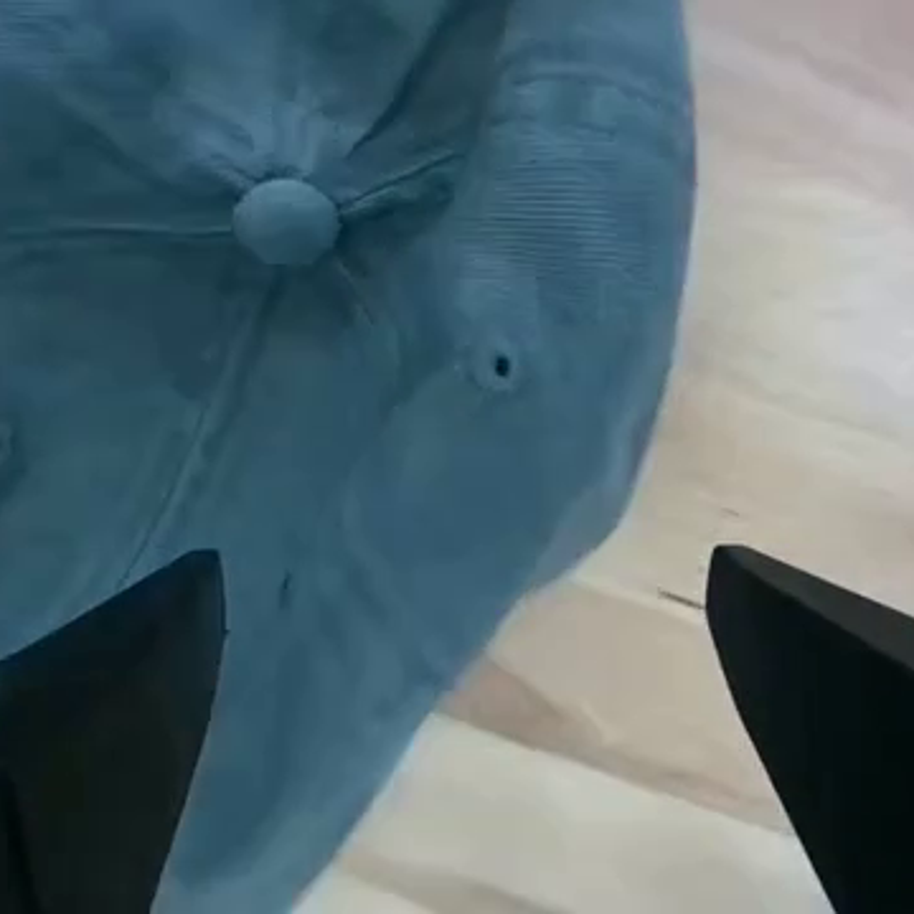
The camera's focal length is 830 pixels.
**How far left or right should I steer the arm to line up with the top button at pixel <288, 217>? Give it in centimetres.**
left by 3.3 cm

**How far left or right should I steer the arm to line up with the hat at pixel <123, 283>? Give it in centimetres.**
left by 6.8 cm

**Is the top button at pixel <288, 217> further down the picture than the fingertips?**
no

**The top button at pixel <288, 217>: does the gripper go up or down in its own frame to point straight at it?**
up

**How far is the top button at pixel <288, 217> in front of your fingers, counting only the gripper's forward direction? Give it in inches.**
approx. 2.5 in

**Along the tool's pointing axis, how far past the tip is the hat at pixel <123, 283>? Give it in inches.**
approx. 2.7 in

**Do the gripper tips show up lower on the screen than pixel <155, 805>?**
no

